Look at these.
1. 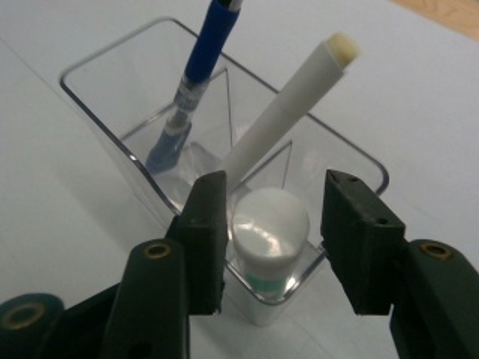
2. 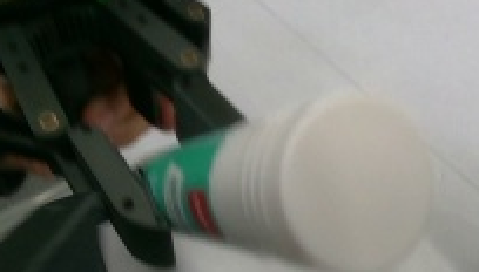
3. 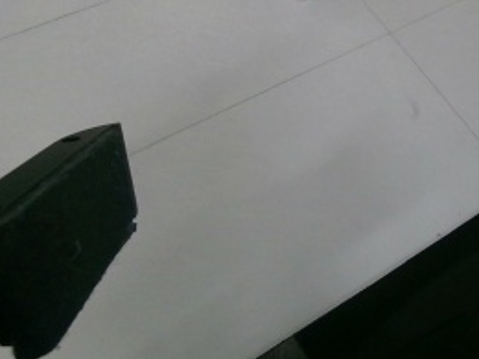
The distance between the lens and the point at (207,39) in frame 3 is 21.9 centimetres.
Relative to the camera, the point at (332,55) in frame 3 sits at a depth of 21.1 centimetres.
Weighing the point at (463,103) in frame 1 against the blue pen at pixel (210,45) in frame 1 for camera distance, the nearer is the blue pen at pixel (210,45) in frame 1.
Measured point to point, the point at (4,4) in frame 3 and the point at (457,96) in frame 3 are 24.7 centimetres apart.
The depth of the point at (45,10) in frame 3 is 23.0 centimetres.
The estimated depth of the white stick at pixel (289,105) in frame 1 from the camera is 11.3 centimetres.
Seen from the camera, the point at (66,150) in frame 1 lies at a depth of 24.4 centimetres.
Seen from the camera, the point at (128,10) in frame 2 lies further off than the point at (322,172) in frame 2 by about 9.8 centimetres.
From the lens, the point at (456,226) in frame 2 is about 25.7 centimetres away.
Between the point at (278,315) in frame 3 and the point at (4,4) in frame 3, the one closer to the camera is the point at (278,315) in frame 3.
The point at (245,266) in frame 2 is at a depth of 27.1 centimetres.
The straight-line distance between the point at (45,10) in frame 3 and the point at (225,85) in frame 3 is 10.8 centimetres.
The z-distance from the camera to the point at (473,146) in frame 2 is 29.2 centimetres.
